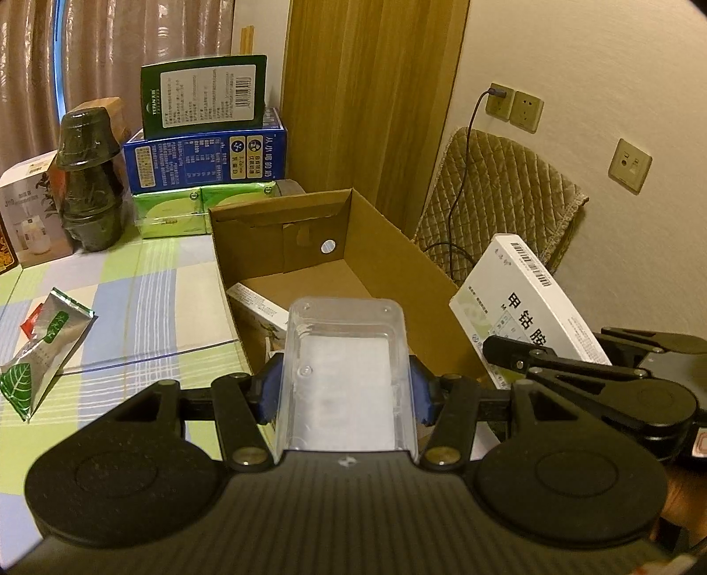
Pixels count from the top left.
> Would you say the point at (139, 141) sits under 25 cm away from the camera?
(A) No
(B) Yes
A
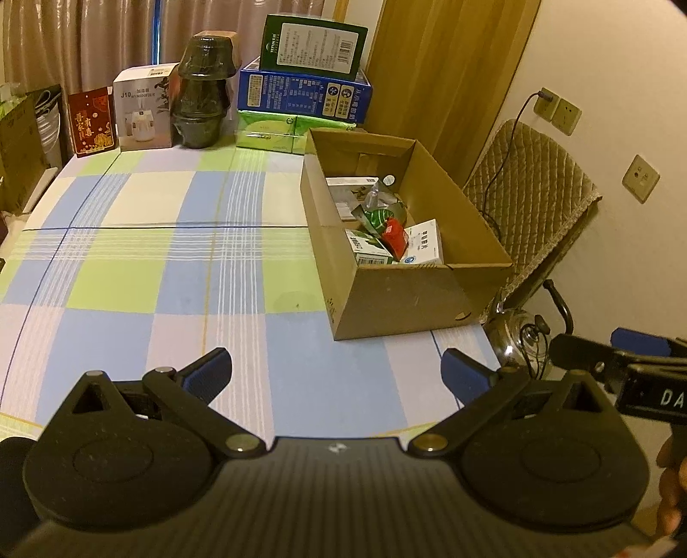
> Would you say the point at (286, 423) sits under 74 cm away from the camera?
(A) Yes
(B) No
A
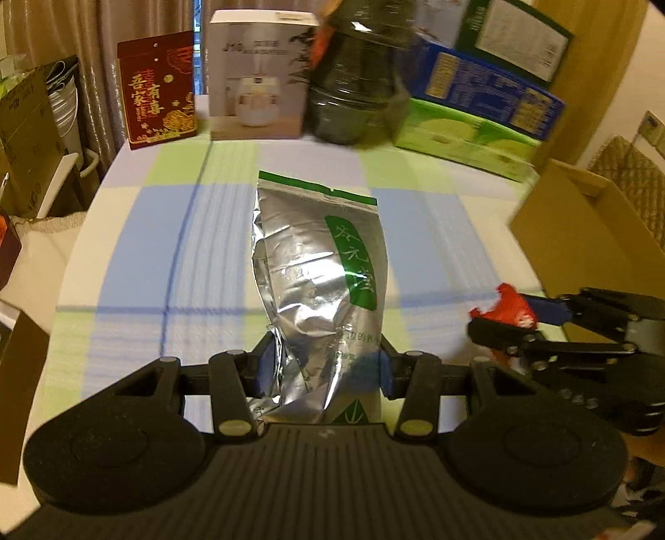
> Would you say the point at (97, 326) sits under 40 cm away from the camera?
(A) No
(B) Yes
B
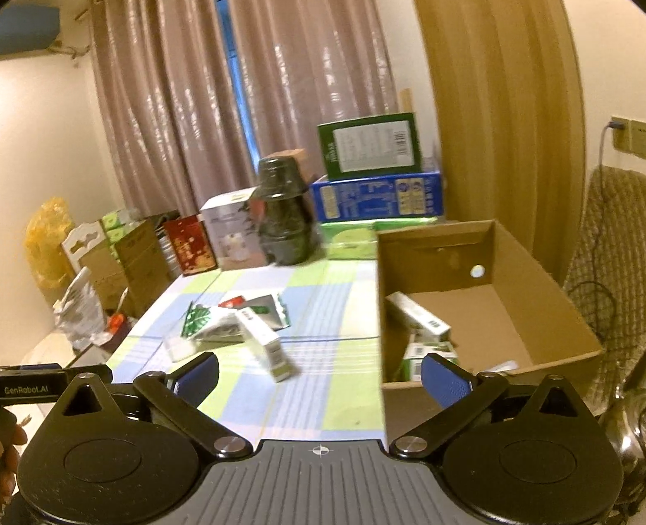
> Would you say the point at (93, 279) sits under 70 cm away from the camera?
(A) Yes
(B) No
B
